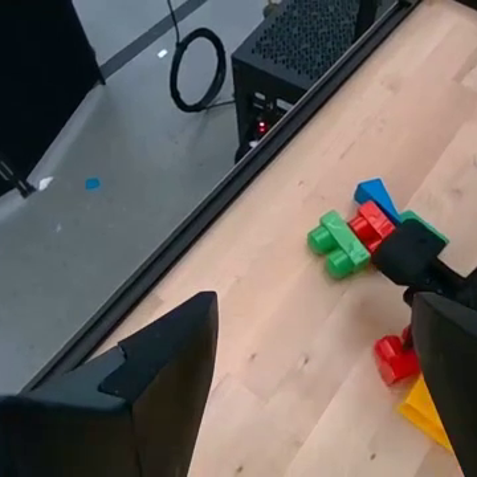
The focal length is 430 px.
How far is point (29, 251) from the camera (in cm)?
134.0
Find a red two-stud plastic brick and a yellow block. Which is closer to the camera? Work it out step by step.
Red two-stud plastic brick: at (371, 224), depth ≈ 43.8 cm
Yellow block: at (418, 410), depth ≈ 37.7 cm
Depths: 37.7 < 43.8
Closer to the camera: yellow block
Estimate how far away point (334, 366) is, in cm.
41.2
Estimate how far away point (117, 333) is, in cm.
41.8
